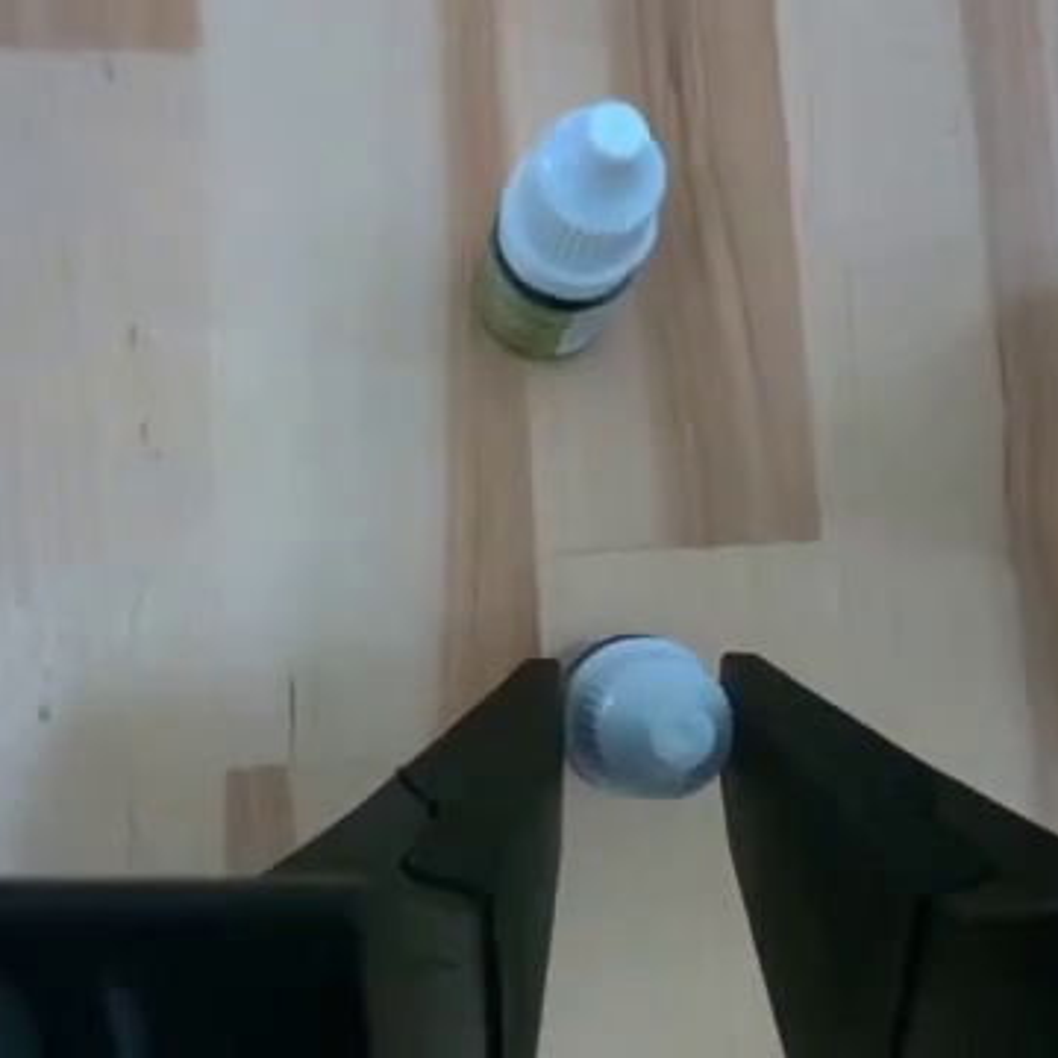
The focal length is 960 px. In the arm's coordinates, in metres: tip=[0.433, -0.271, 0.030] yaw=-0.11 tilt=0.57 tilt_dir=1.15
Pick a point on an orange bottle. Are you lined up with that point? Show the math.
Orange bottle: at (642, 715)
Where the gripper would land: (650, 703)
Gap right in the image ≈ -0.005 m
Gap up in the image ≈ -0.002 m
Image right, in the arm's axes = (cos(yaw), sin(yaw)) = (cos(-0.11), sin(-0.11)) = (0.994, -0.110)
Image up, in the arm's axes = (-sin(yaw), cos(yaw)) = (0.110, 0.994)
Move = gap right * image right + gap up * image up = -0.005 * (0.994, -0.110) + (-0.002) * (0.110, 0.994) = (-0.005, -0.001) m
New position = tip + move = (0.433, -0.271) + (-0.005, -0.001) = (0.428, -0.272) m
Length of the move = sqrt((-0.005)^2 + (-0.001)^2) = 0.005 m
Lined up (within 0.02 m)? 0.005 < 0.02, so yes
